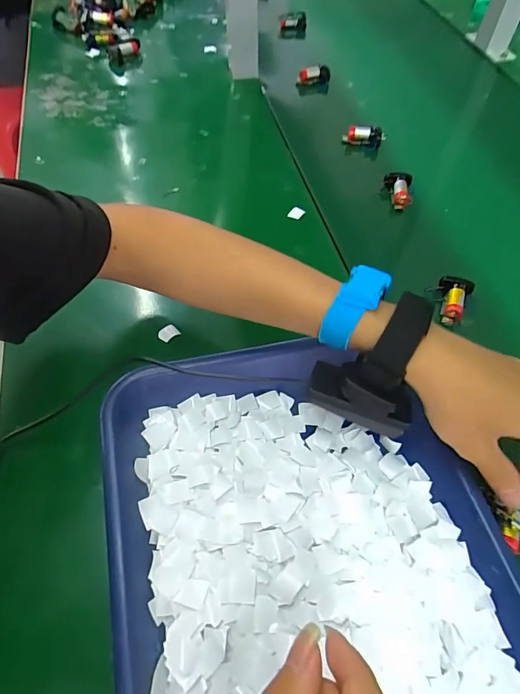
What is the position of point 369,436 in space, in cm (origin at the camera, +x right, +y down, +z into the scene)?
(8.8, 7.3, 34.1)

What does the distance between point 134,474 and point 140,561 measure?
57 mm

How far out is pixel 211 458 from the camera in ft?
1.054

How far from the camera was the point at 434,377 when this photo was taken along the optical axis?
24.2 centimetres

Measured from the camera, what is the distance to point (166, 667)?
24.6 cm

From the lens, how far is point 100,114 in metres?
0.580

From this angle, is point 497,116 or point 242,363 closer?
point 242,363

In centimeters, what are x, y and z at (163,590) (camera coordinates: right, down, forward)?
(-6.1, 15.3, 26.5)

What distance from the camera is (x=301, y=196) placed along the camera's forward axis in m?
0.498

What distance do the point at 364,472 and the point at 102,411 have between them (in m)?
0.202

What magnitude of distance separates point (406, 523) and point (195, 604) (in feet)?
0.512

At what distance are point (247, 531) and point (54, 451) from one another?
0.164m

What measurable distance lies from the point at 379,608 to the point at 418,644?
28 mm

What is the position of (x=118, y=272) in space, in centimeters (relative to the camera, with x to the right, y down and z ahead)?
(-10.5, -5.6, 31.3)

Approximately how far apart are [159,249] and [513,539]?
327mm

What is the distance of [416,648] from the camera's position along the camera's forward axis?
0.252m

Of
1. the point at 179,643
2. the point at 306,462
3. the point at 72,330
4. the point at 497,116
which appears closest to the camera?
the point at 179,643

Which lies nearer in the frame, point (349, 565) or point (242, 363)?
point (349, 565)

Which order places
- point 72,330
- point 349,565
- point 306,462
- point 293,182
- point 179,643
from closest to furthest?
point 179,643 → point 349,565 → point 306,462 → point 72,330 → point 293,182

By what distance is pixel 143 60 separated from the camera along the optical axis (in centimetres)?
69.4

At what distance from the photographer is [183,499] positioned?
0.298 m

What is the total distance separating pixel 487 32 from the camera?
0.706m

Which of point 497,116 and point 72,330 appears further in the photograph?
point 497,116
